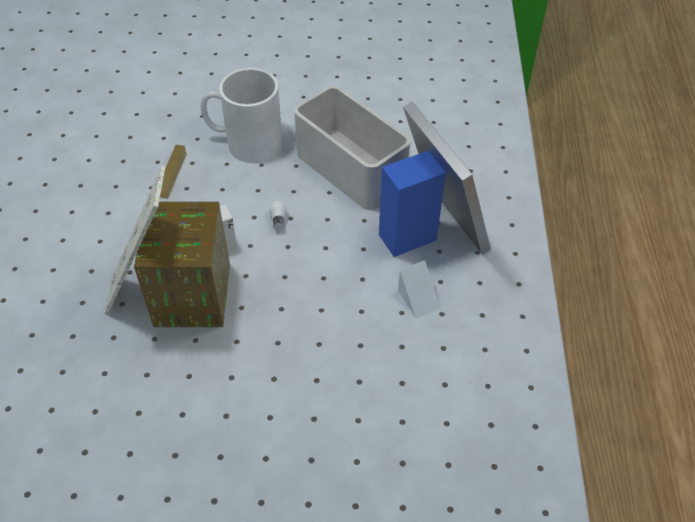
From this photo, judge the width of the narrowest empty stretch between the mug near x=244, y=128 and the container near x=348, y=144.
approx. 1.1 inches
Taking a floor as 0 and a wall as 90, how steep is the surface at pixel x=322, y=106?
approx. 90 deg
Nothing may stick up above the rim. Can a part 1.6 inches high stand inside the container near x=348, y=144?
yes
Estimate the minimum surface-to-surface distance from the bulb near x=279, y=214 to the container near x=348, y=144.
approx. 3.7 inches
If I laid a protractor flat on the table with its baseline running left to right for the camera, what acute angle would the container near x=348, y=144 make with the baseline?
approx. 47 deg
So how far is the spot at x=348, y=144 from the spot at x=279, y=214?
approx. 7.9 inches
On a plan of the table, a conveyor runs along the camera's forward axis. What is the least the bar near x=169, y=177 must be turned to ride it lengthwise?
approx. 10 deg
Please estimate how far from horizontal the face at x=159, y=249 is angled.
approx. 0 deg
